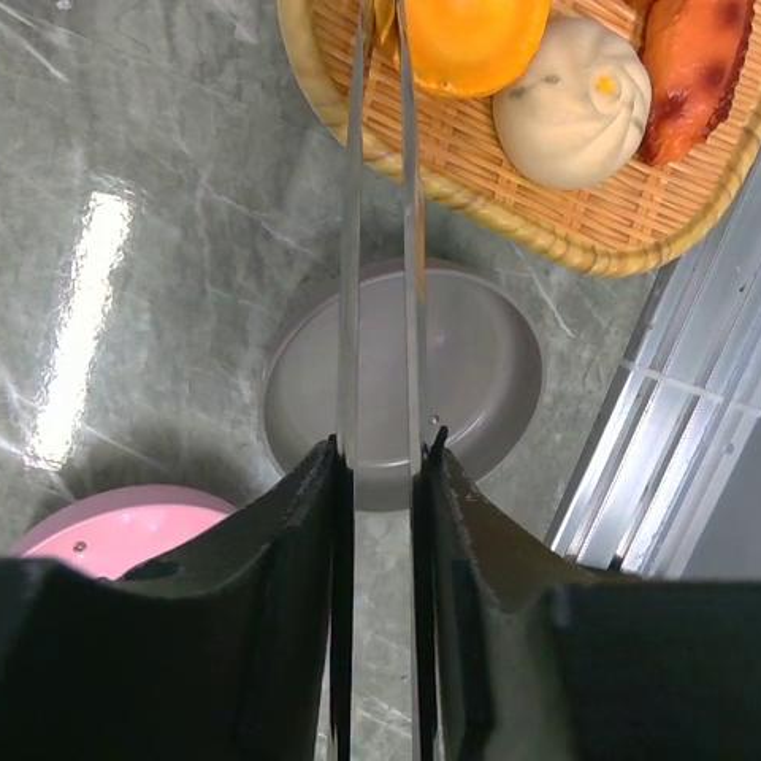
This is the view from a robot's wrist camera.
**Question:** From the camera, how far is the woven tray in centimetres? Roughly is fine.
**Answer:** The woven tray has a depth from the camera of 25 cm.

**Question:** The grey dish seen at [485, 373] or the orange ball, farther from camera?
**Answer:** Comparing how far the grey dish seen at [485, 373] and the orange ball are from the camera, the farther is the grey dish.

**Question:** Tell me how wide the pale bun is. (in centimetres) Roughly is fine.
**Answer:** The physical width of the pale bun comes out to 5 cm.

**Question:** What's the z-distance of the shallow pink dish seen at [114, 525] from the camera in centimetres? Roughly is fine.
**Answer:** From the look of it, the shallow pink dish seen at [114, 525] is 22 cm from the camera.

